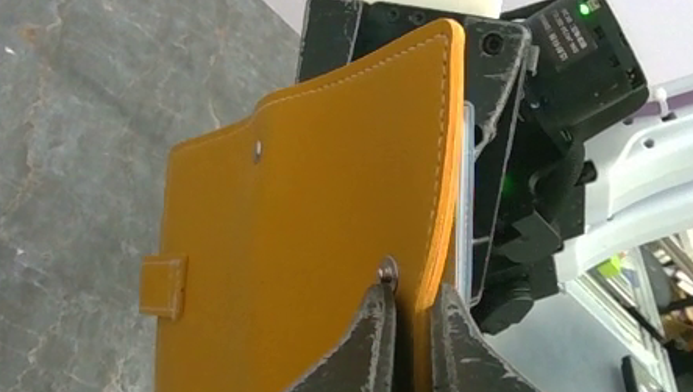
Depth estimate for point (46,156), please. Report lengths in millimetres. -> 391 millimetres.
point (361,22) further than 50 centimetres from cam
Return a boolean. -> False
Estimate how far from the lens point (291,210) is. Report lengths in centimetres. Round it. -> 17 centimetres.
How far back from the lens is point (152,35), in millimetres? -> 516 millimetres.
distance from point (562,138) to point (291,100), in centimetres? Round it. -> 20 centimetres.
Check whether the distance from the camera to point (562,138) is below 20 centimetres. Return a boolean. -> False
